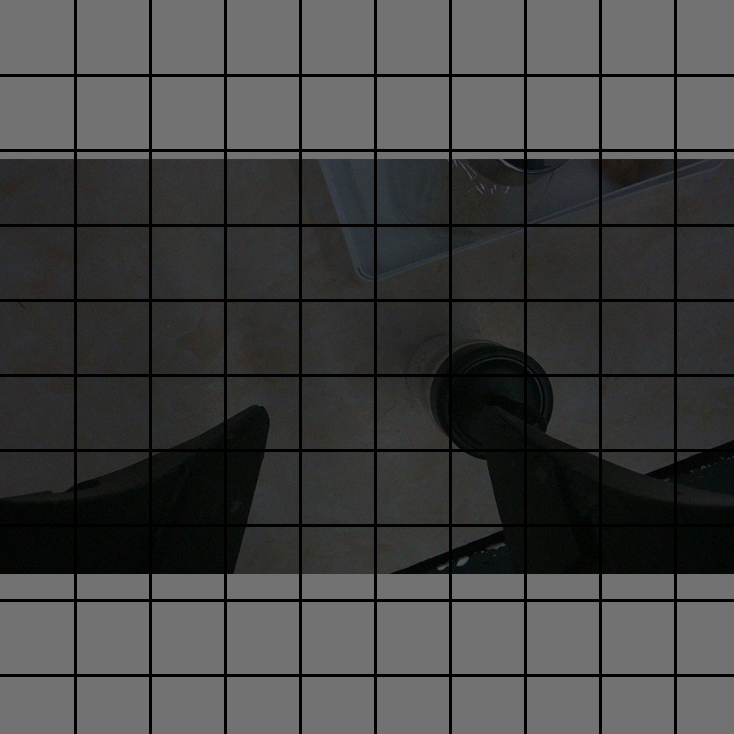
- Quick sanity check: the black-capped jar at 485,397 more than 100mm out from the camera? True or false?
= true
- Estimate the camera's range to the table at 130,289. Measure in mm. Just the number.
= 281
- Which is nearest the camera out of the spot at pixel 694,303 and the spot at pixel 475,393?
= spot at pixel 475,393
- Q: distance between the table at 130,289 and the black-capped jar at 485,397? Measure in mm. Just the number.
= 268
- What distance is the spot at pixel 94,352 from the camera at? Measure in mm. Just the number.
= 285
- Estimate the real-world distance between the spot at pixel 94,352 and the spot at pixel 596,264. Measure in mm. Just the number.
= 403
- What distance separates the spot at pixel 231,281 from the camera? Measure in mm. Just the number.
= 285
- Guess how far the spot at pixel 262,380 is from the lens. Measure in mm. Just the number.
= 296
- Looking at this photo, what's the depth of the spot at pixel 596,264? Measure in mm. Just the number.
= 301
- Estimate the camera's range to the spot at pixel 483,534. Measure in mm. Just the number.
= 326
